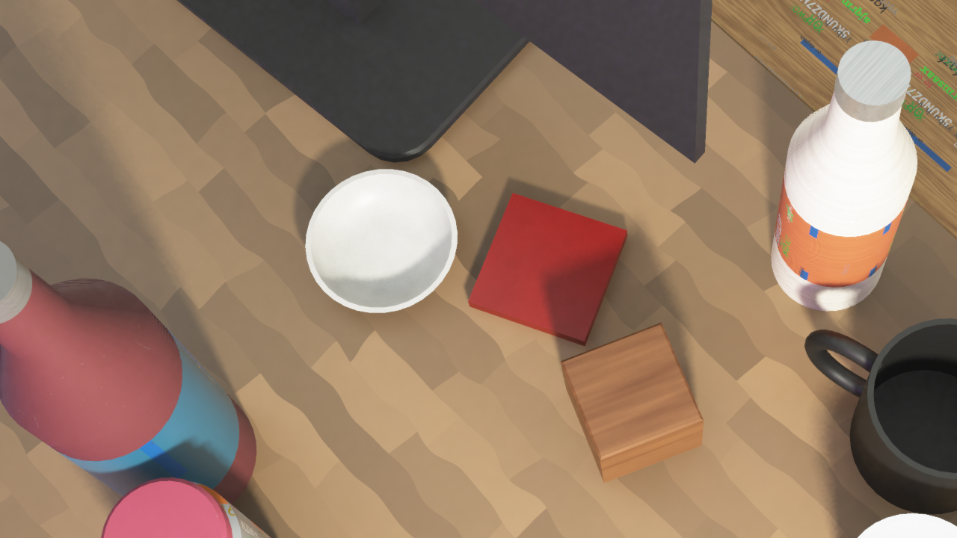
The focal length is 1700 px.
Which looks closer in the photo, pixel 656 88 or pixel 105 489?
pixel 656 88

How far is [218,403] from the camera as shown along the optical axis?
851mm

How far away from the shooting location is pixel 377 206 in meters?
0.961

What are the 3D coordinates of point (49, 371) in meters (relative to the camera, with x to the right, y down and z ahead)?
(-0.178, 0.043, 0.708)

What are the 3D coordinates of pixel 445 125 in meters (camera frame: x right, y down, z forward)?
(-0.019, -0.082, 0.970)

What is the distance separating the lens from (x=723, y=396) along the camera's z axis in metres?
0.909

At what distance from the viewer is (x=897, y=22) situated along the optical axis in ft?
6.219

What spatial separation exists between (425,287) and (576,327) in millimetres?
86

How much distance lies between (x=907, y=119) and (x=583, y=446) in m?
1.065

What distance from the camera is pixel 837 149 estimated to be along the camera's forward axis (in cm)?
75.9

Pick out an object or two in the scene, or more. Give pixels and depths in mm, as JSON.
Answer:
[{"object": "bottle", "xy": [846, 184], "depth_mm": 772}]

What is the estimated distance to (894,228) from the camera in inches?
32.74

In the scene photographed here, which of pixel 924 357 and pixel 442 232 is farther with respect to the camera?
pixel 442 232

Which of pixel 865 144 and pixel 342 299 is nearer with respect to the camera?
pixel 865 144

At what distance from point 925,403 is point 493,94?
297mm

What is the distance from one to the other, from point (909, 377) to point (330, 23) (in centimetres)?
38.6

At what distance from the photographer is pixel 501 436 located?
3.001 feet

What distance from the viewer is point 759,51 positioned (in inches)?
74.87
